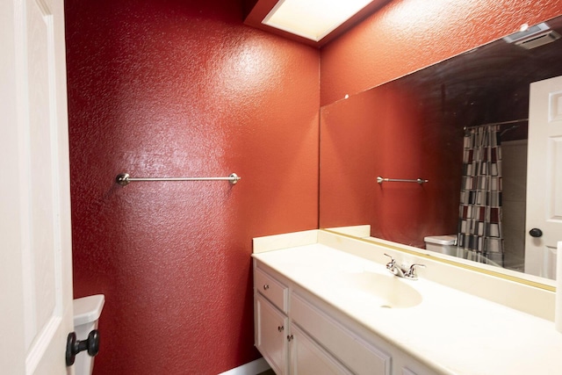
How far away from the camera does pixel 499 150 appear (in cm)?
99

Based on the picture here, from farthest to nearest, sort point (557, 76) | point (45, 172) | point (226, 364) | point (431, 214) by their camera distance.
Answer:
1. point (226, 364)
2. point (431, 214)
3. point (557, 76)
4. point (45, 172)

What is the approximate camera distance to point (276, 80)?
1.68 meters

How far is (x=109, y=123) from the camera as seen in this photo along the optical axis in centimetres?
120

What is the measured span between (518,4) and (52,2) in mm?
1453

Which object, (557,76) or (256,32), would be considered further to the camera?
(256,32)

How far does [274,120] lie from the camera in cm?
167

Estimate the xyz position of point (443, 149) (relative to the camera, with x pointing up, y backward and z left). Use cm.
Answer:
(18, -121, -77)

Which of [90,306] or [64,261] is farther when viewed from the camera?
[90,306]

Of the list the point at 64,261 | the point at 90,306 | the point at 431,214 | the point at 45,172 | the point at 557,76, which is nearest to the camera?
the point at 45,172

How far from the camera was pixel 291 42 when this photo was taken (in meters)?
1.74

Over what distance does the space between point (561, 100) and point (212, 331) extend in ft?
6.07

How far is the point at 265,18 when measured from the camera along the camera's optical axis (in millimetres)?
1496

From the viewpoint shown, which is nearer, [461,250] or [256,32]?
[461,250]

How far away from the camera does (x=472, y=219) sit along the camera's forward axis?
1.08 m

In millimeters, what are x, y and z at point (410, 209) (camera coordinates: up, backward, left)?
(-120, -1381, -706)

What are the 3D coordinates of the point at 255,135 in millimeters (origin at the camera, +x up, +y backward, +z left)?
(328, -1603, 158)

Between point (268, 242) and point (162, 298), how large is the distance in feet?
2.17

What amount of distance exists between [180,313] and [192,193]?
0.66 meters

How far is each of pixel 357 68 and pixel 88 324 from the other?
1884mm

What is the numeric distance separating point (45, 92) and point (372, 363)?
3.53ft

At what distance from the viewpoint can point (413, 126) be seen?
4.48 feet

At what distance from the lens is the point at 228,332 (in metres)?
1.53
